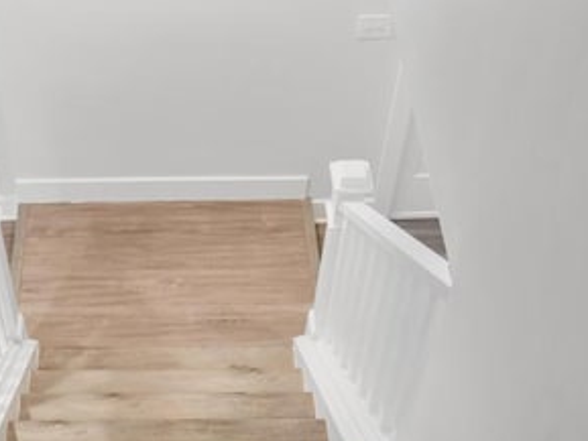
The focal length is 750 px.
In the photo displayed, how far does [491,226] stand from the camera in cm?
131

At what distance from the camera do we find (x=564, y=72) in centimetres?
103

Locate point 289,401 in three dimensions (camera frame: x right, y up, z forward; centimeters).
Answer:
(-2, -72, 298)

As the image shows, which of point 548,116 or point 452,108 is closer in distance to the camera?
point 548,116

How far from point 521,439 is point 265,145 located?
337 cm

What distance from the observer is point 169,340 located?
3.72m

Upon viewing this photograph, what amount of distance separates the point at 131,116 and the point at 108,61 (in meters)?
0.36

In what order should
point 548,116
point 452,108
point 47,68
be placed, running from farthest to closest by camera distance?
1. point 47,68
2. point 452,108
3. point 548,116

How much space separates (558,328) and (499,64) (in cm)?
41

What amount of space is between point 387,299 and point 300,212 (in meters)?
2.46

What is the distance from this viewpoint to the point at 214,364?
11.1 ft

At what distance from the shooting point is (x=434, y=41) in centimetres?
152

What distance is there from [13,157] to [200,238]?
1220 mm

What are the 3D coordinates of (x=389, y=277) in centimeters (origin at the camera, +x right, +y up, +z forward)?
(26, -16, 217)

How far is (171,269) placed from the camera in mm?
4186

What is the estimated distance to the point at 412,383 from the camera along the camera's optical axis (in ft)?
6.62

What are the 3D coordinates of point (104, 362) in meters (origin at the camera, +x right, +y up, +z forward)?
(-0.87, -0.66, 3.36)

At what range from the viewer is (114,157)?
14.4 feet

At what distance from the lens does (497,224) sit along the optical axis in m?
1.28

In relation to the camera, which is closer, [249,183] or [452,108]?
[452,108]

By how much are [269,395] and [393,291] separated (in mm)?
1092

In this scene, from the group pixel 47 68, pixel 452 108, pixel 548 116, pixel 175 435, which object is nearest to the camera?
pixel 548 116
